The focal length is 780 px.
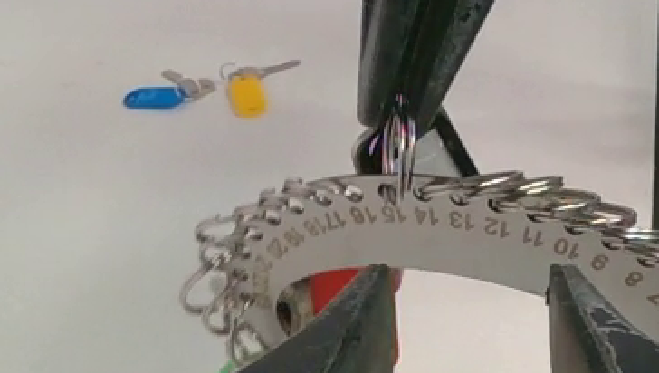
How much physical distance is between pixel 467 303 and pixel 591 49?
10.77 inches

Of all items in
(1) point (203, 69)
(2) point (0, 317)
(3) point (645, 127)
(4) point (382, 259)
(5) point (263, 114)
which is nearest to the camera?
(4) point (382, 259)

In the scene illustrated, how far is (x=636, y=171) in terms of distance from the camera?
46.5 cm

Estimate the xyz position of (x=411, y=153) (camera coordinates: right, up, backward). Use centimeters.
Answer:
(1.7, 0.7, -15.6)

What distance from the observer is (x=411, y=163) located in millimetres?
157

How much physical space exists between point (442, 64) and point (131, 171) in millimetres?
431

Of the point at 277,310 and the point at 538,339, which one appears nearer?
the point at 277,310

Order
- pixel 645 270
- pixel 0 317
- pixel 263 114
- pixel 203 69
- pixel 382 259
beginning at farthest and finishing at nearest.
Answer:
pixel 203 69
pixel 263 114
pixel 0 317
pixel 382 259
pixel 645 270

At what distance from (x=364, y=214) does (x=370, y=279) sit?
0.03m

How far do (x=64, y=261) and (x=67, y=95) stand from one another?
0.624ft

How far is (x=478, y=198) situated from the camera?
0.15m

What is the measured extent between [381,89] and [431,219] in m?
0.03

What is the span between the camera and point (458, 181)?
0.16 meters

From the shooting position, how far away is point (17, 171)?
0.57 meters

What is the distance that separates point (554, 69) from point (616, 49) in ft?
0.19

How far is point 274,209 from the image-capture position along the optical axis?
0.580 ft

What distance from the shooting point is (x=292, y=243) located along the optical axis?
0.18 m

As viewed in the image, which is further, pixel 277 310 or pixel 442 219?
pixel 277 310

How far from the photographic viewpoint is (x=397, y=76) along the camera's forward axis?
0.15 meters

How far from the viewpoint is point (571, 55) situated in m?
0.58

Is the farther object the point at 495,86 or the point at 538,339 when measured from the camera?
the point at 495,86

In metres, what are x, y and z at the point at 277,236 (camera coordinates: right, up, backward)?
(-0.010, -0.011, -0.178)

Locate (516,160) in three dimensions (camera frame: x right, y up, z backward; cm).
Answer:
(12.1, 1.7, -49.3)
